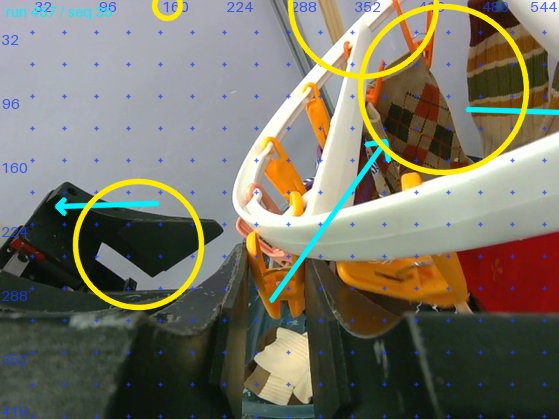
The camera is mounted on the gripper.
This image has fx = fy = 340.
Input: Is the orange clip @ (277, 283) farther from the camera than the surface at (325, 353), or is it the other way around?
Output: The orange clip @ (277, 283).
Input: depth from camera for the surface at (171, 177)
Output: ~69 cm.
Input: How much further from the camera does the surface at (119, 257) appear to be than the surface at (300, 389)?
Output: ~20 cm.
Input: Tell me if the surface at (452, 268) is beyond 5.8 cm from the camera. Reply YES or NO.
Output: YES.
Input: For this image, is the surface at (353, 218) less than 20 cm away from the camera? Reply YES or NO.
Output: YES.
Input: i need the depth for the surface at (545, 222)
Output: ~8 cm.
